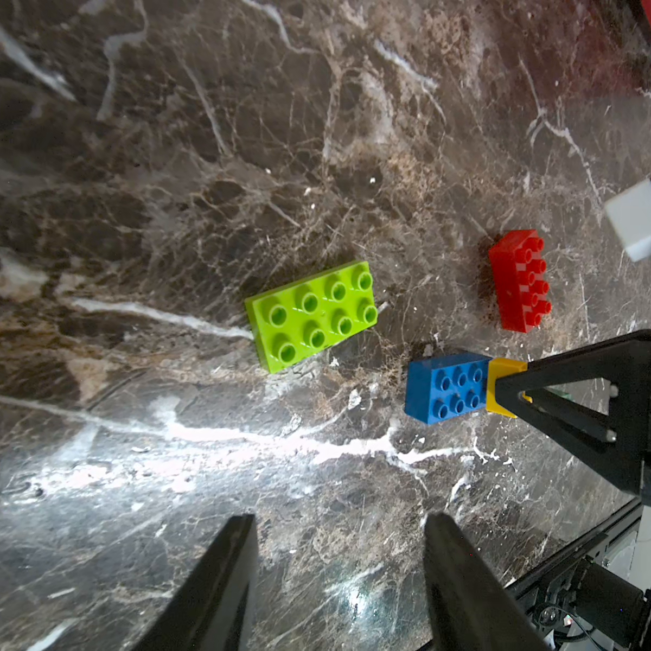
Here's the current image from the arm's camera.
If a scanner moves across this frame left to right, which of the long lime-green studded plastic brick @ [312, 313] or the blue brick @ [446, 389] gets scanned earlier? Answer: the long lime-green studded plastic brick
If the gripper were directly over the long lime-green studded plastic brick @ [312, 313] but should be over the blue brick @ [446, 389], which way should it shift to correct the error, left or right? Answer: right
